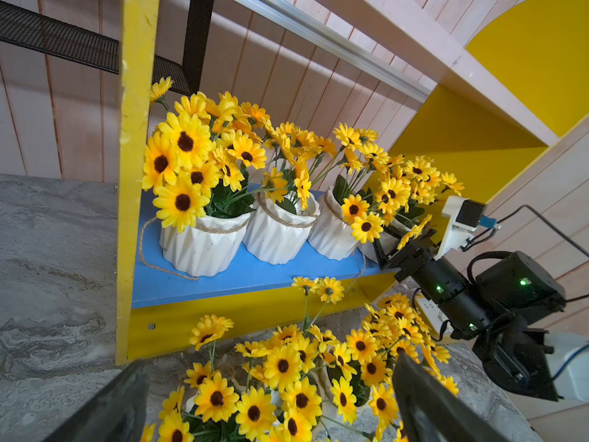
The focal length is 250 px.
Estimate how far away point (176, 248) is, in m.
0.252
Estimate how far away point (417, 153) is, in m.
0.477
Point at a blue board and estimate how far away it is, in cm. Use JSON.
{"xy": [157, 287], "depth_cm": 24.9}
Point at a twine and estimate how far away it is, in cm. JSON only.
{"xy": [282, 221], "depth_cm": 29.1}
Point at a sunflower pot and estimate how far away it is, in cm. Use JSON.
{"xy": [199, 251], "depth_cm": 24.7}
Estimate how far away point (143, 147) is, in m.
0.136
